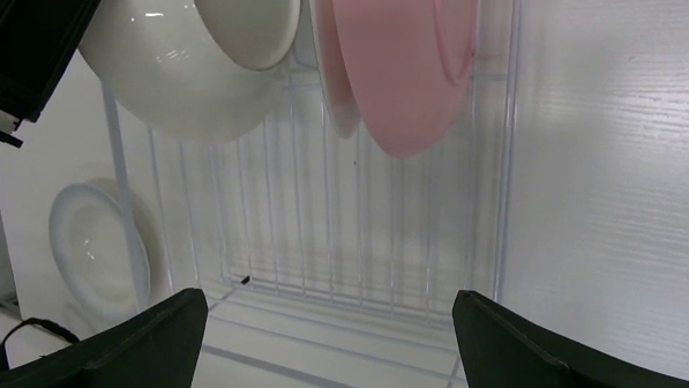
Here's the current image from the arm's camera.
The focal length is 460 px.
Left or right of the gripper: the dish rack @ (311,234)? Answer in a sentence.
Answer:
To center on the dish rack @ (311,234), the arm must translate left.
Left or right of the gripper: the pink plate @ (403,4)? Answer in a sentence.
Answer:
To center on the pink plate @ (403,4), the arm must translate right.
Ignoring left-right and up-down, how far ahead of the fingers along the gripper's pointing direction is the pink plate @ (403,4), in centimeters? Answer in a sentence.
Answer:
Counting only the direction the gripper points, the pink plate @ (403,4) is ahead of the jaw tips by 8.6 centimeters.
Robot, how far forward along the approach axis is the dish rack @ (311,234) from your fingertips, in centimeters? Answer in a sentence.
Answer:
Along where the gripper points, the separation between its tips and the dish rack @ (311,234) is 20.5 centimeters.
